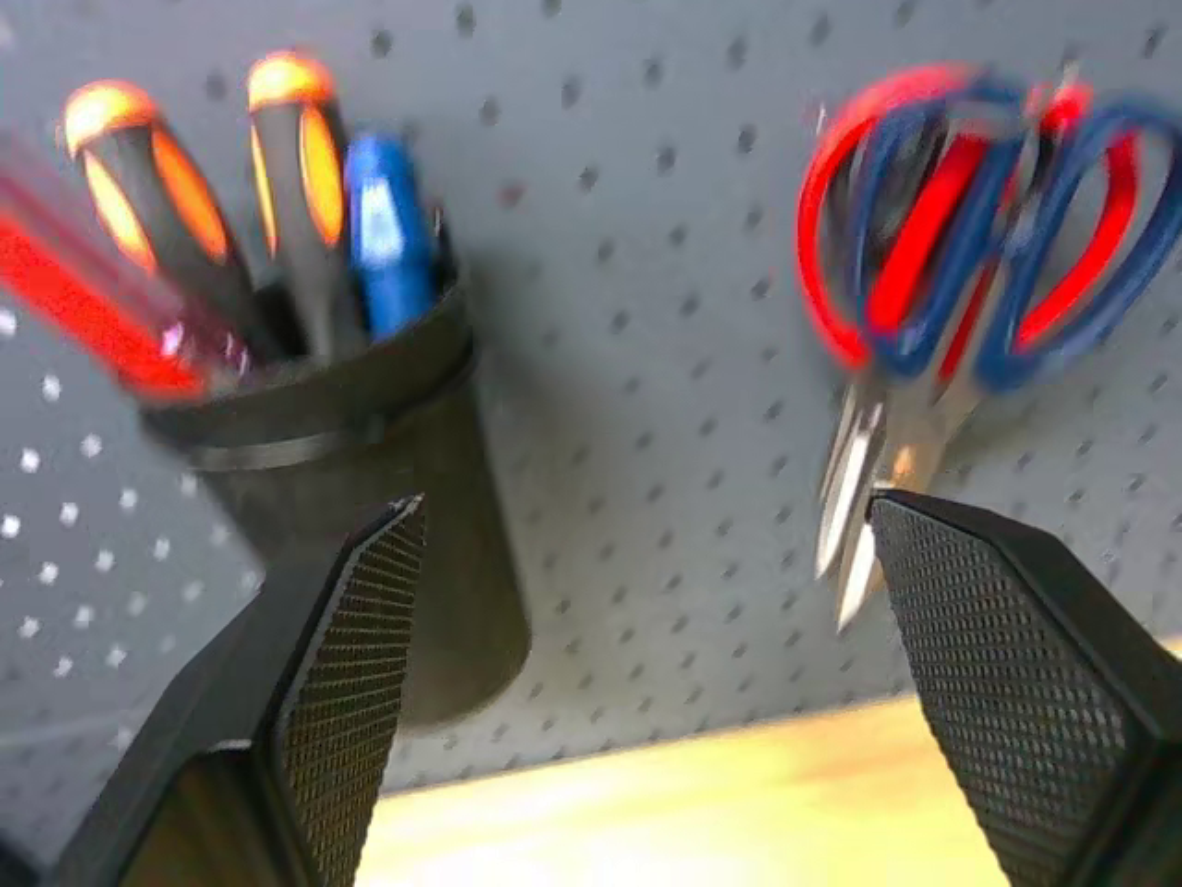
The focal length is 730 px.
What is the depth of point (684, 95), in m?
0.205
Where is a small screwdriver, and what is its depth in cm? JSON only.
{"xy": [298, 130], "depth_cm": 17.0}
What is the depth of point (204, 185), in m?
0.169
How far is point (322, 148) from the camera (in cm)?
17.3
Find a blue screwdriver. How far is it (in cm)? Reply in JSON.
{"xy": [392, 235], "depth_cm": 17.5}
